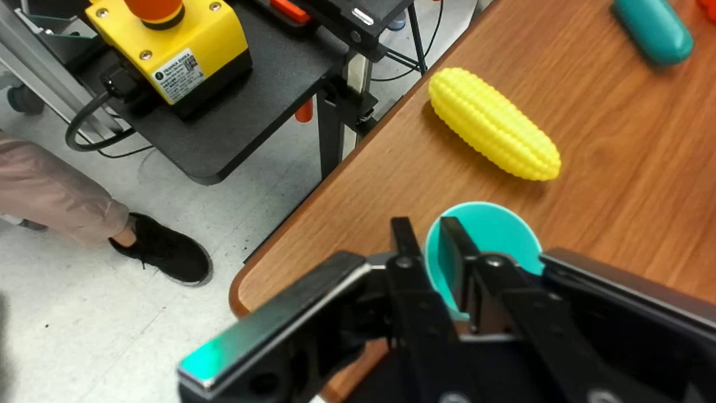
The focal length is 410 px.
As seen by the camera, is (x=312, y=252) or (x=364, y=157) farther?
(x=364, y=157)

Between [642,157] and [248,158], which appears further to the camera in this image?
[248,158]

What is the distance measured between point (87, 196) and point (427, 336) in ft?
2.756

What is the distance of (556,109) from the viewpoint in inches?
10.85

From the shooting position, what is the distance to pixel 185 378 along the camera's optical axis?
77 millimetres

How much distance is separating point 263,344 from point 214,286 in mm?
920

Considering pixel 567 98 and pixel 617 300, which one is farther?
pixel 567 98

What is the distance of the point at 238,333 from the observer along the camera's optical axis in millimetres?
92

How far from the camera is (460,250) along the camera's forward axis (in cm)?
13.9

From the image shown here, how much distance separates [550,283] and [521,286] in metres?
0.013

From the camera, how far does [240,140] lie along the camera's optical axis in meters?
0.310

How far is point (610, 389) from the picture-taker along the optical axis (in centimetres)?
6.9

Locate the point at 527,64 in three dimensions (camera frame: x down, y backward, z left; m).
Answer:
(-0.094, -0.286, -0.117)

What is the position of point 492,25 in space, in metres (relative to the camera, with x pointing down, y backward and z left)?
(-0.126, -0.295, -0.096)

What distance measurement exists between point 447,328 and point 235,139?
25.8cm

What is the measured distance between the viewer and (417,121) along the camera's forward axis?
26.6 centimetres

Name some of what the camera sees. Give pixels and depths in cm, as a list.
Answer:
- white label (180, 75): 27.6 cm
- yellow stop box (208, 43): 27.8 cm

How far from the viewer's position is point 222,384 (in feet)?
0.256
